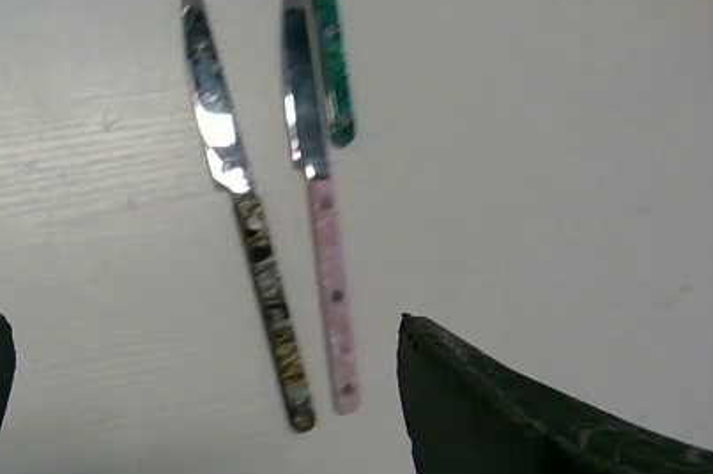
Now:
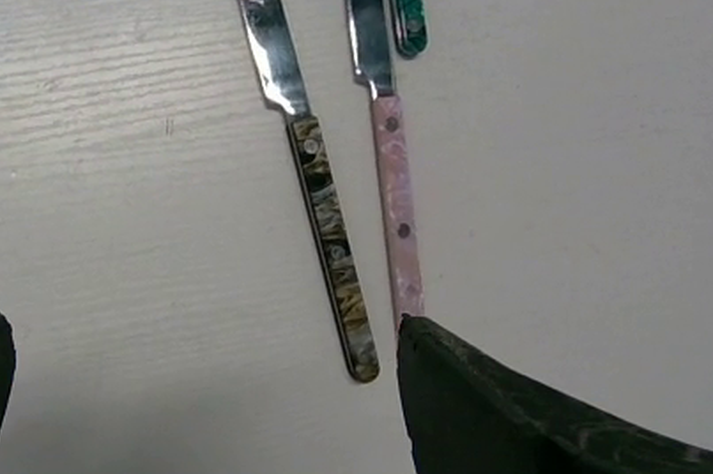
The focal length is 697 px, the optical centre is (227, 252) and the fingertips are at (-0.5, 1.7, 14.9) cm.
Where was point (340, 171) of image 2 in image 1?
[280, 244]
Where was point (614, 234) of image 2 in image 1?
[522, 299]
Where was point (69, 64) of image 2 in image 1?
[45, 150]
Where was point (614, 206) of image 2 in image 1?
[521, 275]
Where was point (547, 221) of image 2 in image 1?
[463, 288]
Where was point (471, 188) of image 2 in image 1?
[396, 259]
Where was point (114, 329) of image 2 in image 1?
[81, 383]
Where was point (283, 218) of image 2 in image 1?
[231, 285]
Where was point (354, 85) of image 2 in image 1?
[292, 171]
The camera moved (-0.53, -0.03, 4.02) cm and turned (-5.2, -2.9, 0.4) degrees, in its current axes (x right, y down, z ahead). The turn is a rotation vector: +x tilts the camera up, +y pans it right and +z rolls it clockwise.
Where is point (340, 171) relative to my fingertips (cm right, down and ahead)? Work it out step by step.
Match in image 1: (280, 244)
Lens distortion: small
Corrected for the turn = (280, 244) rotated by (5.2, 2.9, -0.4) degrees = (316, 180)
Disparity in x = 316 - 340 = -24 px
Pixels from centre = 316 - 227 = 89 px
Depth = (focal length * move right - pixels from centre * move ahead) / disparity = (697 * (-0.53) - 89 * 4.02) / (-24) = (-369.41 - 357.78) / (-24) = -727.19 / (-24) = 30.3 cm
Right of the camera = (x - centre x) * depth / focal length = (340 - 227) * 30.3 / 697 = 4.9 cm
Down from the camera = (y - centre y) * depth / focal length = (171 - 252) * 30.3 / 697 = -3.5 cm
From the fingertips = (right, down, depth) - fingertips = (4.9, -3.5, 30.3) - (-0.5, 1.7, 14.9) = (5.4, -5.2, 15.4) cm
Between the fingers? no
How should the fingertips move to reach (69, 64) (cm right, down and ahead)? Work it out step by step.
Match in image 1: (45, 150)
Lens distortion: small
Corrected for the turn = (45, 150) rotated by (5.2, 2.9, -0.4) degrees = (78, 87)
Disparity in y = 87 - 64 = 23 px
Pixels from centre = 87 - 252 = -165 px
Depth = (focal length * move down - pixels from centre * move ahead) / disparity = (697 * (-0.03) - (-165) * 4.02) / 23 = (-20.91 - (-663.3)) / 23 = 642.39 / 23 = 27.9 cm
Right of the camera = (x - centre x) * depth / focal length = (69 - 227) * 27.9 / 697 = -6.3 cm
Down from the camera = (y - centre y) * depth / focal length = (64 - 252) * 27.9 / 697 = -7.5 cm
From the fingertips = (right, down, depth) - fingertips = (-6.3, -7.5, 27.9) - (-0.5, 1.7, 14.9) = (-5.8, -9.2, 13.0) cm
Between the fingers? no
